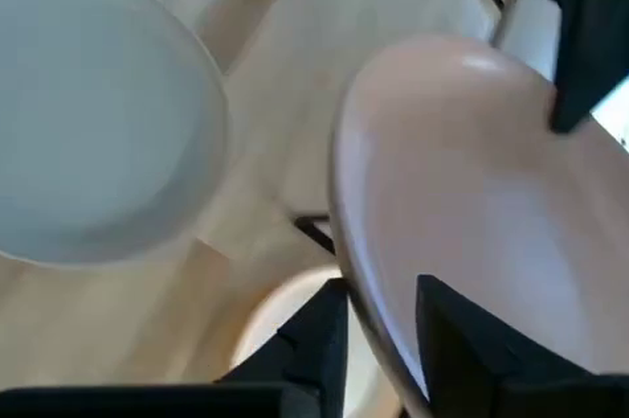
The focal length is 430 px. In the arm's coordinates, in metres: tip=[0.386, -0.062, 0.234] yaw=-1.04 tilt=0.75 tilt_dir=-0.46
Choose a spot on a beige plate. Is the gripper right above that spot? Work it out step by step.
Beige plate: pixel (507, 208)
Where the gripper would land: (147, 256)
Error right in the picture: about 0.096 m
Error up in the picture: about 0.027 m
Picture right, in the arm's axes = (cos(yaw), sin(yaw)) = (cos(-1.04), sin(-1.04)) = (0.506, -0.862)
Picture up, in the arm's axes = (-sin(yaw), cos(yaw)) = (0.862, 0.506)
Move = error right * picture right + error up * picture up = 0.096 * (0.506, -0.862) + 0.027 * (0.862, 0.506) = (0.072, -0.069) m
Target = tip + move = (0.386, -0.062) + (0.072, -0.069) = (0.458, -0.131) m
Distance to move = sqrt(0.072^2 + (-0.069)^2) = 0.100 m
Lined up (within 0.02 m)? 0.100 >= 0.02, so no
